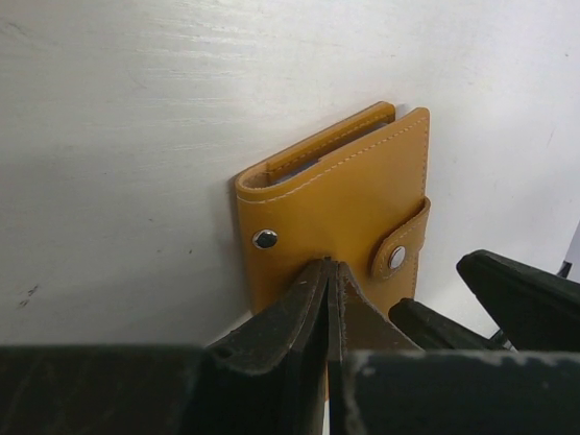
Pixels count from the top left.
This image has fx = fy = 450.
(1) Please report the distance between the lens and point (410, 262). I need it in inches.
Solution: 7.4
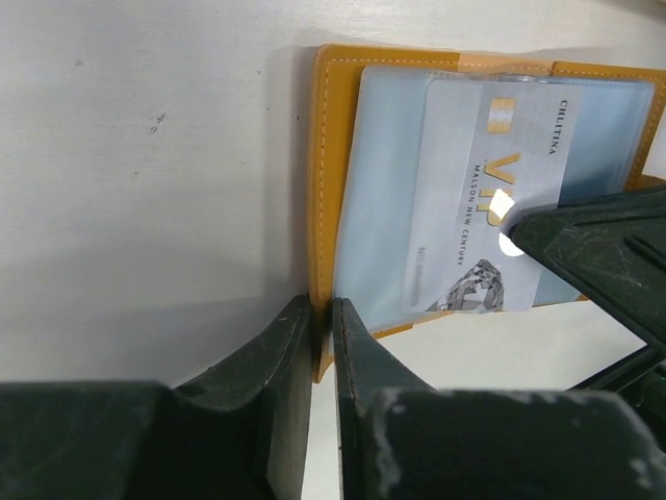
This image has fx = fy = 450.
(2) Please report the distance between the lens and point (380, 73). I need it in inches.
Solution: 4.9
